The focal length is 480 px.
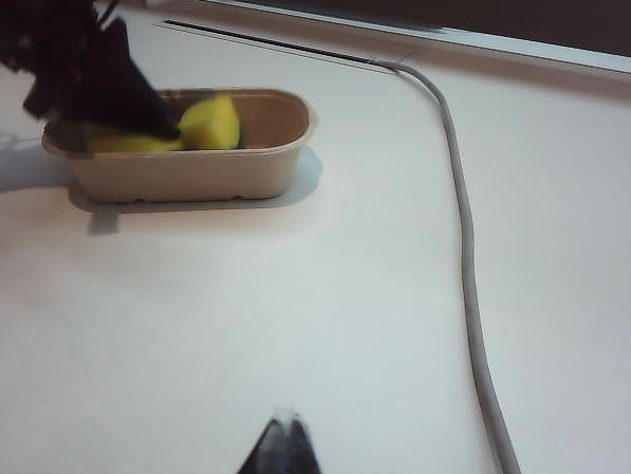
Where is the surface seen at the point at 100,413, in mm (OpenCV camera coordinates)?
(-98, 81, 223)

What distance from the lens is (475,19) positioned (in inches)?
24.46

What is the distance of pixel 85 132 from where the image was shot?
0.337m

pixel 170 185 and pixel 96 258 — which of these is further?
pixel 170 185

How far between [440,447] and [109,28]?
0.307m

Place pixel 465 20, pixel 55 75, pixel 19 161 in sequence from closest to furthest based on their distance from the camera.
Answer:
1. pixel 55 75
2. pixel 19 161
3. pixel 465 20

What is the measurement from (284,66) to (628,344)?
1.552 feet

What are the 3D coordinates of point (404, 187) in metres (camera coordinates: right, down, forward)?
(0.070, -0.039, 0.377)

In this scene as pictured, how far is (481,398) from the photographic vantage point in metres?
0.229

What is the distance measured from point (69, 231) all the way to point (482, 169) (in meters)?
0.317

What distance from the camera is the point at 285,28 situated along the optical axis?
711 millimetres

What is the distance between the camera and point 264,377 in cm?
23.8

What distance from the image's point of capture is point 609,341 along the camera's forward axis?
0.846 feet

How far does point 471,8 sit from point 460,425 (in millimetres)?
564

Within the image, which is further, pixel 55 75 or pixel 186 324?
pixel 55 75

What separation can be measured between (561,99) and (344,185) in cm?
30.1

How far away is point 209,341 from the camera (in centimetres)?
25.6

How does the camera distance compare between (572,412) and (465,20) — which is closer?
(572,412)

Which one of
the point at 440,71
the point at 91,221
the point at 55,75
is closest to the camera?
the point at 55,75

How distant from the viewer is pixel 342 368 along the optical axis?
0.242m

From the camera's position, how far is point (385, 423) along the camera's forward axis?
21.9cm

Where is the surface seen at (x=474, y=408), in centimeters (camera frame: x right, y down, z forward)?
(7.5, 8.1, 22.5)

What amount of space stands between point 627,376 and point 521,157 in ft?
0.744
